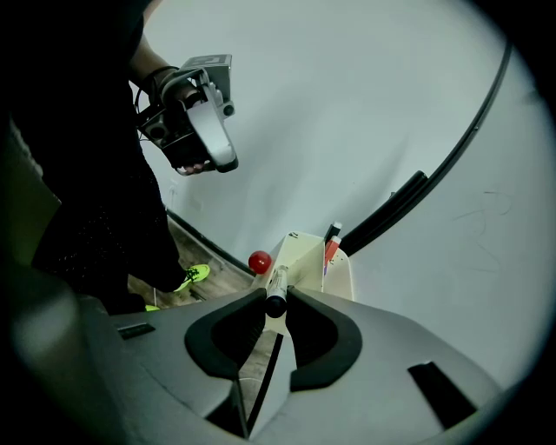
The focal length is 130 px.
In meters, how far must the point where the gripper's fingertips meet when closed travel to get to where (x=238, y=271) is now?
1.101

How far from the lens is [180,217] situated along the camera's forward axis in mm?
955

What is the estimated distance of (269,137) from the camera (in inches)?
20.22

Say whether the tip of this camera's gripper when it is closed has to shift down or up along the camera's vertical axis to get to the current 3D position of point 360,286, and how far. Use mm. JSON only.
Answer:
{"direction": "down", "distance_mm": 26}

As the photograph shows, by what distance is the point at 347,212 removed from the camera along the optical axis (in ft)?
1.936

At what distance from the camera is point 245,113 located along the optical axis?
47.8cm

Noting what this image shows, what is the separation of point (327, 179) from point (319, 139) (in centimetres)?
17.2

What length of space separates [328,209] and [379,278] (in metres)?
0.523

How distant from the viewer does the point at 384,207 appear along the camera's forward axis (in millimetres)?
160

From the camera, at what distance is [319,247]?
7.26 inches

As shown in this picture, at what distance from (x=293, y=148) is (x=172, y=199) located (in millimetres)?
984

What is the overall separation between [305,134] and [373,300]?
1.872 feet

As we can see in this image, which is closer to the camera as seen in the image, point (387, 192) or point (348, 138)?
point (348, 138)

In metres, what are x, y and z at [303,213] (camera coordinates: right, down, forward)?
(0.128, -0.041, 0.657)

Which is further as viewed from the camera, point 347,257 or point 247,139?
point 247,139

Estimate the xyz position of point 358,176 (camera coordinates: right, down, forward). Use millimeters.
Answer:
(341, -195, 495)

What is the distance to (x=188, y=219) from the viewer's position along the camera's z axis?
934 mm

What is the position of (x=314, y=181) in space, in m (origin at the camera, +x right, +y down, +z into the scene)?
(0.163, -0.180, 0.560)

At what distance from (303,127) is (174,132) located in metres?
0.483

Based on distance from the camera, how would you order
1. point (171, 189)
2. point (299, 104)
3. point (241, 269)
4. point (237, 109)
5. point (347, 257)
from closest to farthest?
point (347, 257) < point (299, 104) < point (237, 109) < point (171, 189) < point (241, 269)

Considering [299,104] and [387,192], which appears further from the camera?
[387,192]

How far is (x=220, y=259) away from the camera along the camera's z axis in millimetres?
1021

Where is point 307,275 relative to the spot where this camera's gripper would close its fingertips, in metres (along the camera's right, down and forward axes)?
(0.045, 0.017, 0.054)

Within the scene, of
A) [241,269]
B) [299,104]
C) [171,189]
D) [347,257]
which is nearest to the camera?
[347,257]

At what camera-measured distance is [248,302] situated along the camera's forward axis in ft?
0.256

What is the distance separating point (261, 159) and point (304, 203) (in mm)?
291

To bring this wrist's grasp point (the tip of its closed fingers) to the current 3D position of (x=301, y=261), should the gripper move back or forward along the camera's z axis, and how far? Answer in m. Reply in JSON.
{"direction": "forward", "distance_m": 0.096}
